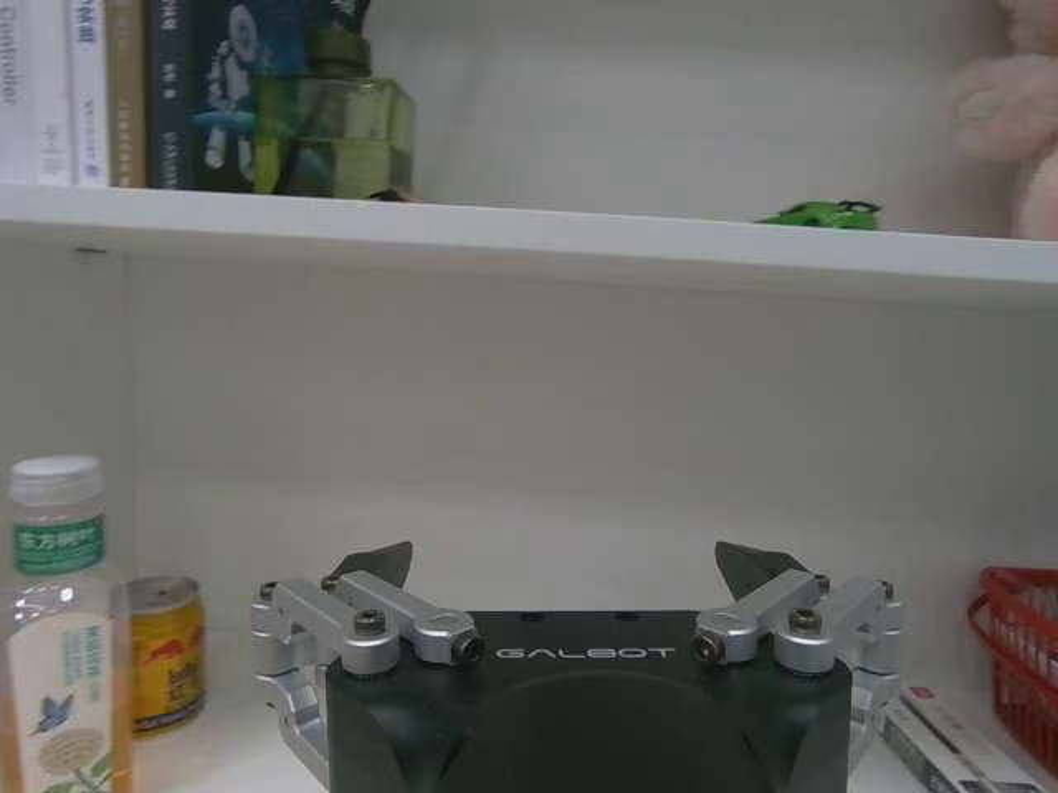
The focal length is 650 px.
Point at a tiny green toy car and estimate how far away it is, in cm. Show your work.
Position in the image: (822, 213)
Edges: (783, 211), (879, 216)
Apparent size = √((879 - 783)² + (216 - 211)²) = 96 px
Real size ≈ 4.9 cm
Distance from the camera = focal length · real size / apparent size = 650 · 4.9 / 96 = 33.2 cm
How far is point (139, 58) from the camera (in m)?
0.340
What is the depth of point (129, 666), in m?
0.388
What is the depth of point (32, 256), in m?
0.442
